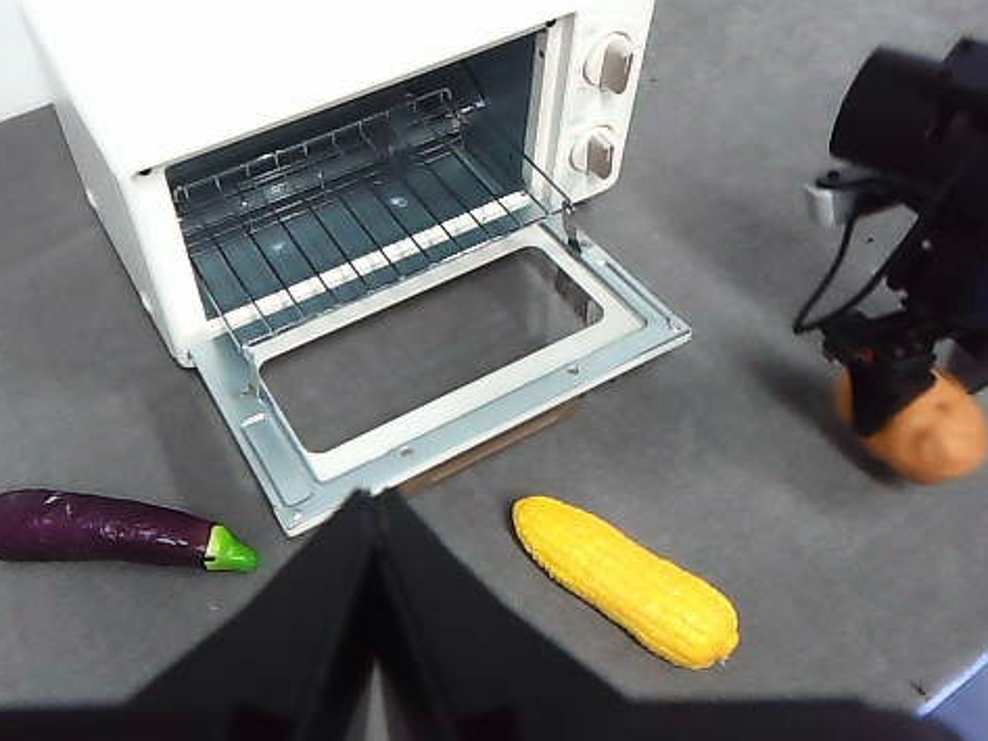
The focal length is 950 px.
[INFO] jaw tip to the yellow corn cob seen at [661, 604] distance (inches): 16.7
